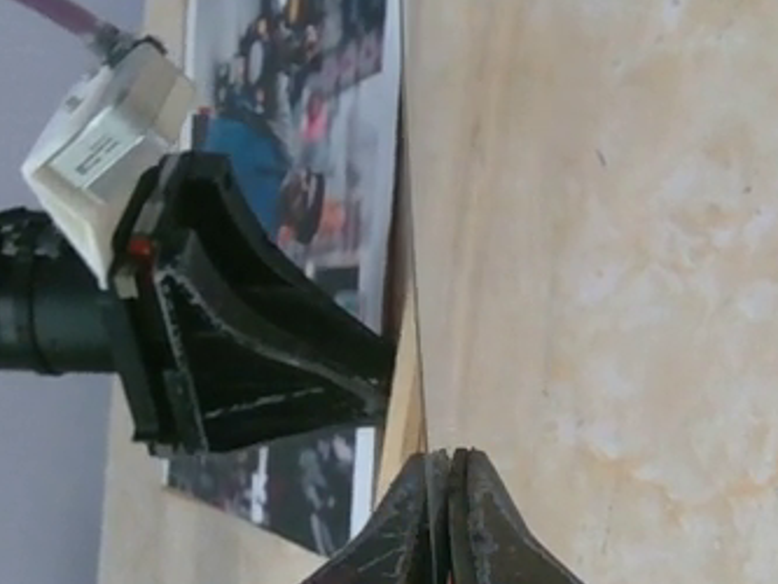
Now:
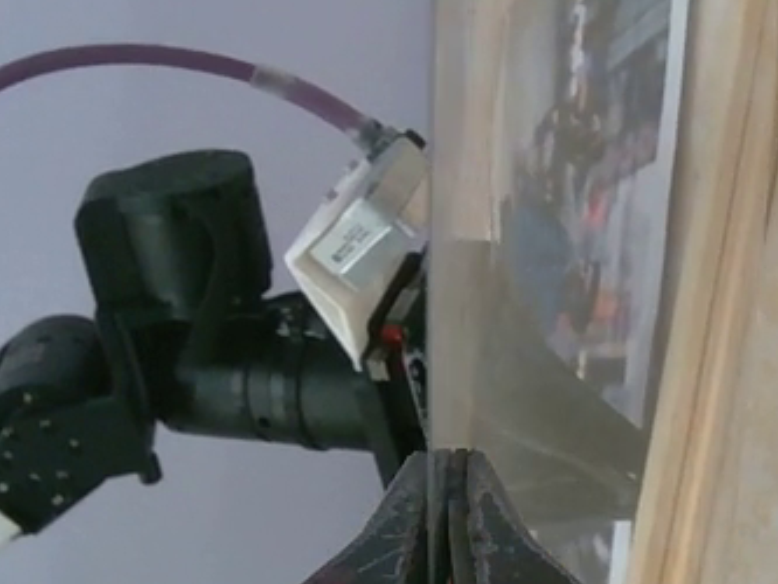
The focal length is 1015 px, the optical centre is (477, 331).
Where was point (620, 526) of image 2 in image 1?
[365, 432]
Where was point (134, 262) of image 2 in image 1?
out of view
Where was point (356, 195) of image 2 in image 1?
[103, 102]
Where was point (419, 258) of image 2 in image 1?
[157, 169]
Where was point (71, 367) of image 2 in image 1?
out of view
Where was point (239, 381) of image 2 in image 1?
out of view
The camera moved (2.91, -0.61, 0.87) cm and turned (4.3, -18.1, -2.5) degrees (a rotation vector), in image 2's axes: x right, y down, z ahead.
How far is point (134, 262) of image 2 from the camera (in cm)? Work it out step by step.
Same point in image 1: out of view, so can't triangulate
Depth ≈ 39.1 cm
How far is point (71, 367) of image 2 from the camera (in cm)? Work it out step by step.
Same point in image 1: out of view, so can't triangulate
Depth ≈ 40.6 cm
